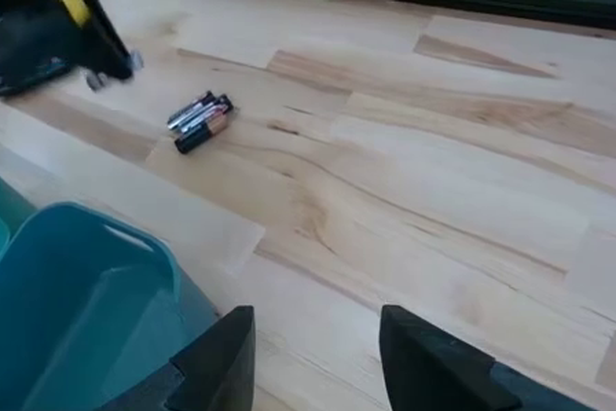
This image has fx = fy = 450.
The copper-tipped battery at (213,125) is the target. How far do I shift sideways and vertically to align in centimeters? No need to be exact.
Roughly 6 centimetres left and 2 centimetres up.
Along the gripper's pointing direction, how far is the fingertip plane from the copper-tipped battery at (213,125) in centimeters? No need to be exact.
30 centimetres forward.
